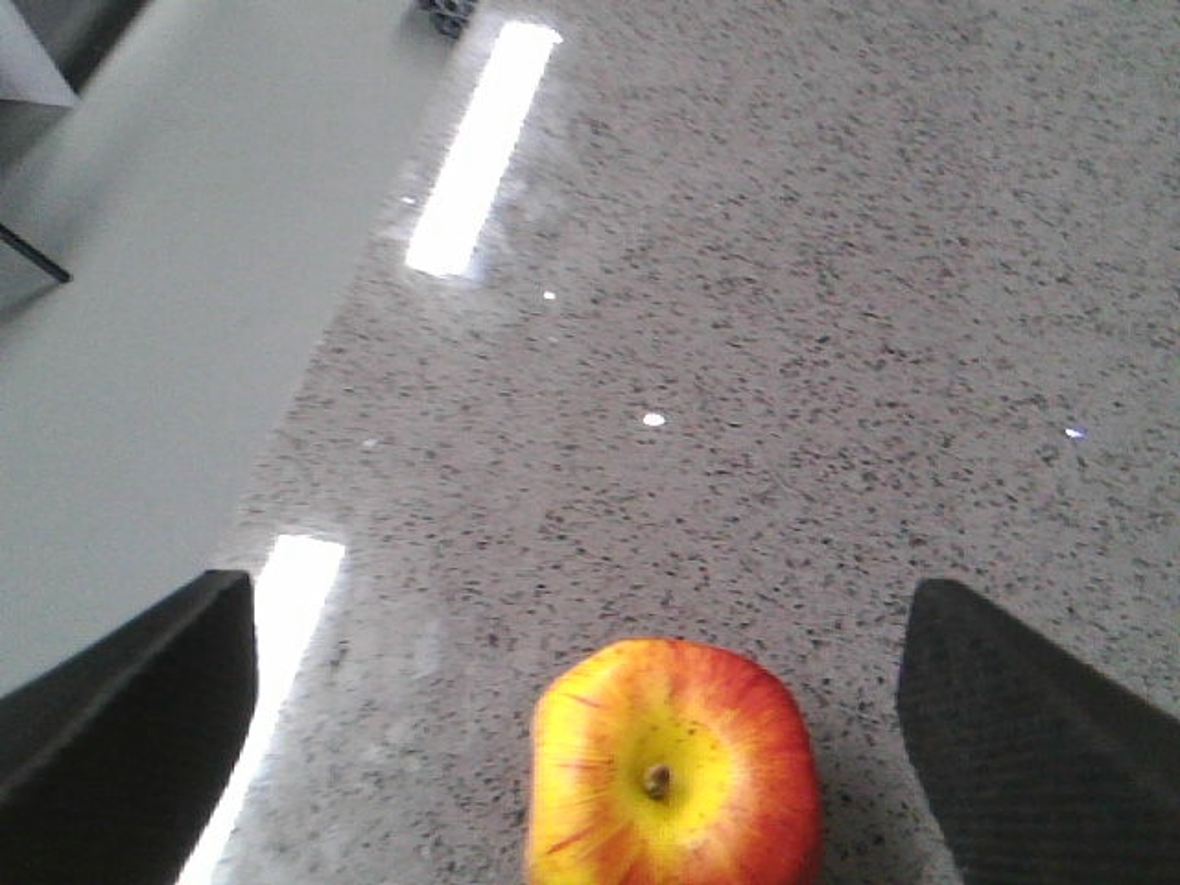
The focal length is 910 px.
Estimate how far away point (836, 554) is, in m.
0.280
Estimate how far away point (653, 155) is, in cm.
37.6
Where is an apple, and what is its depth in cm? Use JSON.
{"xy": [673, 764], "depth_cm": 19.3}
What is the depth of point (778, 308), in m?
0.330
